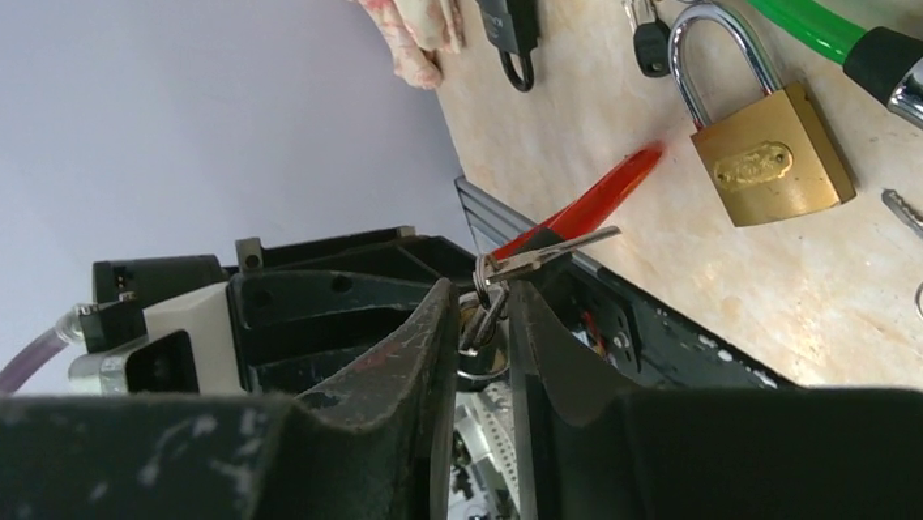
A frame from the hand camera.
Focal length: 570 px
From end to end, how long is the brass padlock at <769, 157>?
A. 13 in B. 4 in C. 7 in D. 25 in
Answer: B. 4 in
